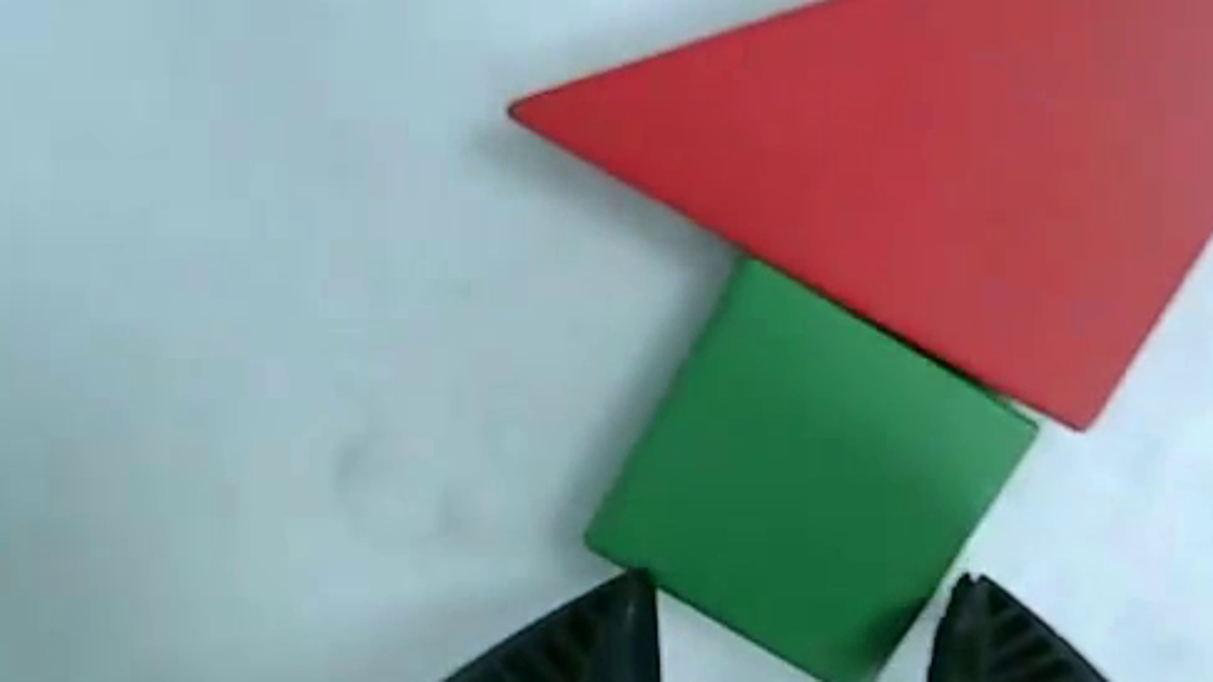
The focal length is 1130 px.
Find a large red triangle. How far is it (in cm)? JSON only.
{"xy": [1012, 168], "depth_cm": 11.9}
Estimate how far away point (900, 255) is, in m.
0.121
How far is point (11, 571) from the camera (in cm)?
14.7
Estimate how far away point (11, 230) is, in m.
0.139
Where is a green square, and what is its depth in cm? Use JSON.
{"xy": [810, 466], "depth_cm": 12.5}
